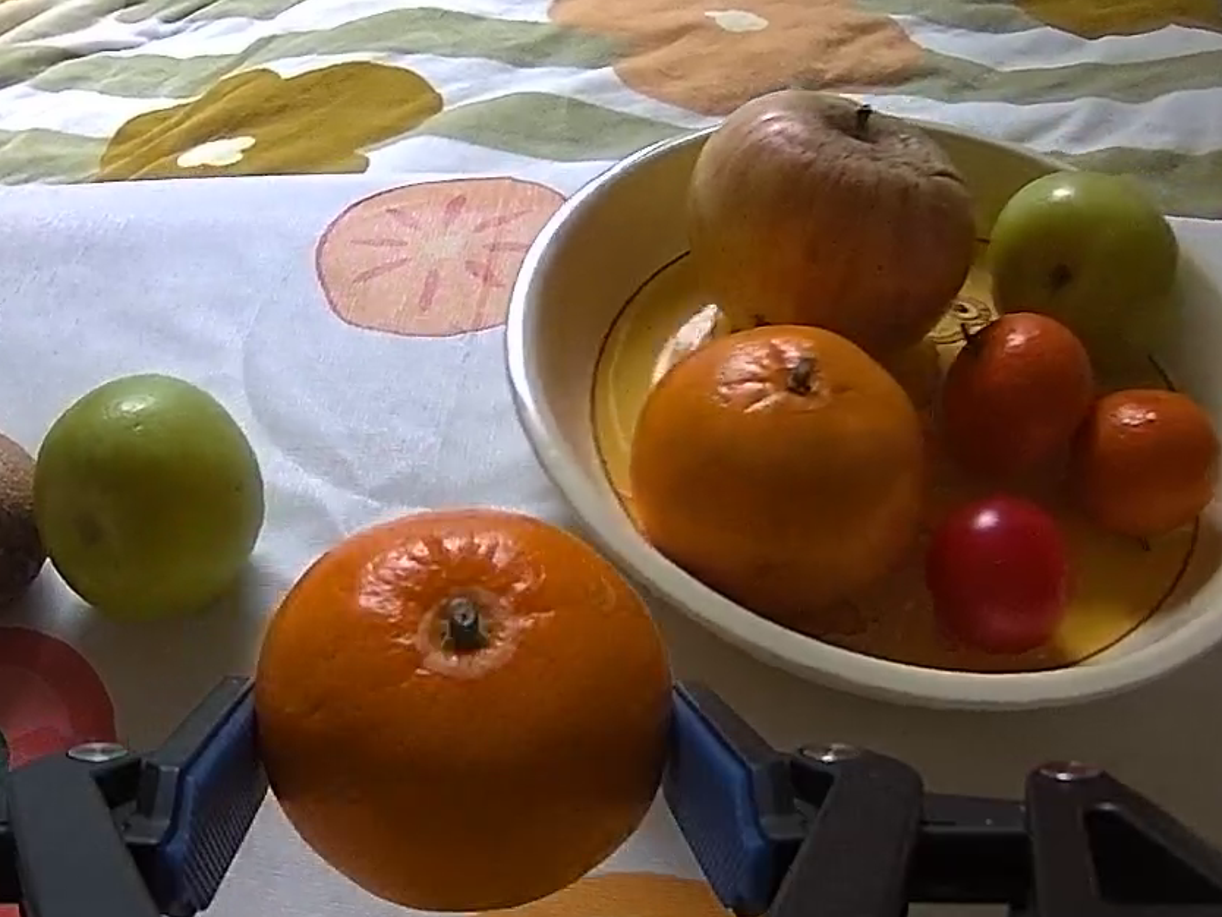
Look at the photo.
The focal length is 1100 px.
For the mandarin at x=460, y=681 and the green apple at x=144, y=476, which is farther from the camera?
The green apple

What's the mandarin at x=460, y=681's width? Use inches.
Around 1.9 inches

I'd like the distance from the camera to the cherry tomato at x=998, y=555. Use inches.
Around 7.9 inches

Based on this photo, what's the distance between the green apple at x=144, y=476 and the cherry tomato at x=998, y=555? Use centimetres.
Around 17.6 centimetres

